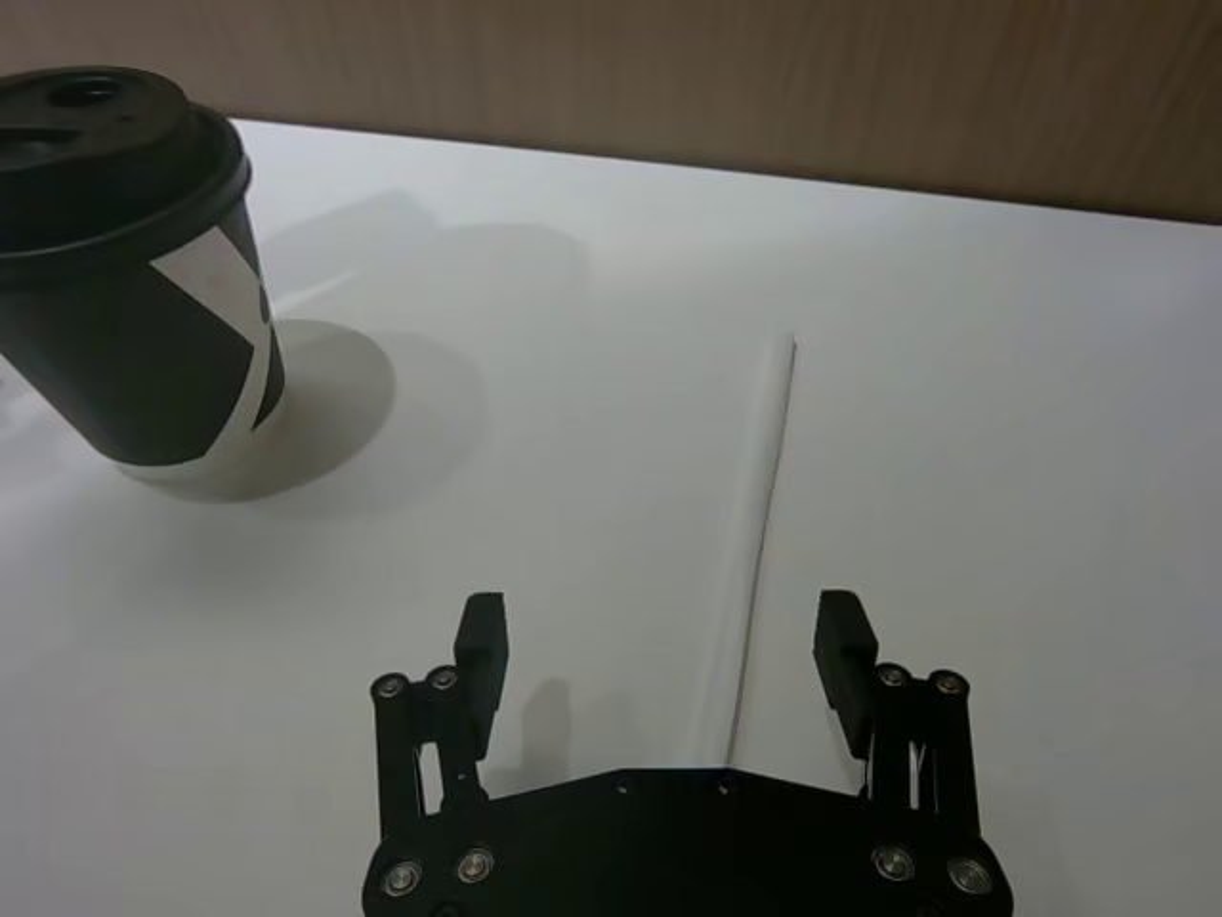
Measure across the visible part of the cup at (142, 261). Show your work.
Actual span ≈ 12.1 cm
Opposite edges: (142, 71), (142, 476)
Apparent span = 476 − 71 = 405 px
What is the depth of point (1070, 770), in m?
0.206
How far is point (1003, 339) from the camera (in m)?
0.327
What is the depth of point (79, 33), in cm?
41.3
